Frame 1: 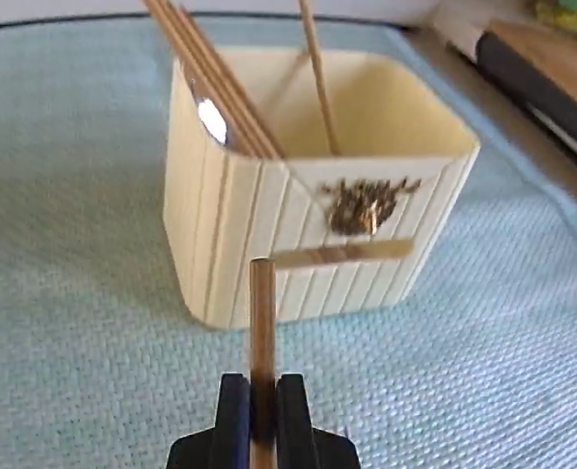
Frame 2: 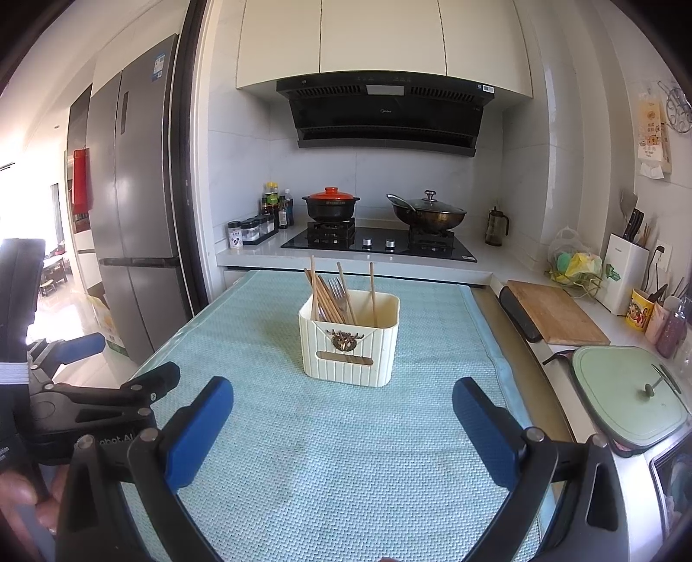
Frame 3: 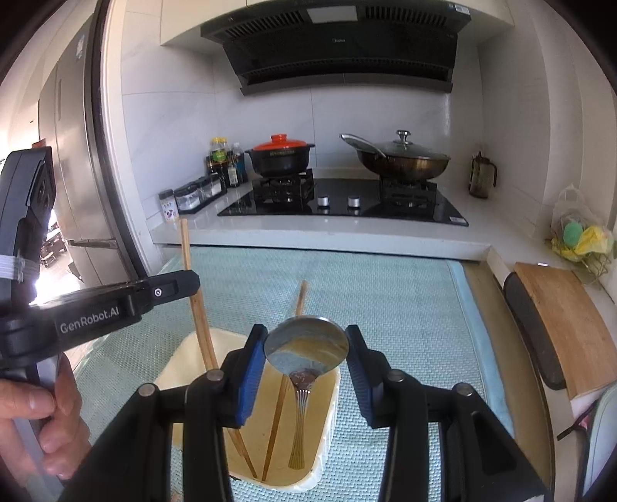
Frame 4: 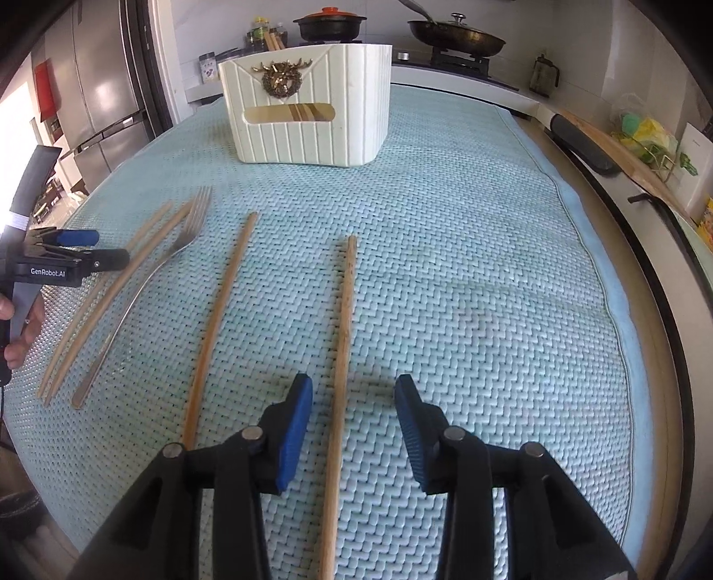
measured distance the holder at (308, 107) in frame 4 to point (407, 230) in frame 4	14.6 centimeters
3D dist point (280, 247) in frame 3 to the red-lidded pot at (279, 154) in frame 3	32.5 centimeters
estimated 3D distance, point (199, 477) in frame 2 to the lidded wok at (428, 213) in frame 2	101.4 centimeters
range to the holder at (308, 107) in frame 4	19.4 centimeters
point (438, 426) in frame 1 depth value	29.7 centimeters
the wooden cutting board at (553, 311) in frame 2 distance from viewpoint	51.4 centimeters
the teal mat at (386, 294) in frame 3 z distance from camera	43.7 centimeters
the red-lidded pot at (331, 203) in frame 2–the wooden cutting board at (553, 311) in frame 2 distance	88.6 centimeters
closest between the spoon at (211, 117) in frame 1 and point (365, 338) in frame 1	the spoon at (211, 117) in frame 1
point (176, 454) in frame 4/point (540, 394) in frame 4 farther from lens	point (540, 394) in frame 4
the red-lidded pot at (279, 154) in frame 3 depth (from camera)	69.8 centimeters
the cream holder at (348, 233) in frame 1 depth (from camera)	28.8 centimeters
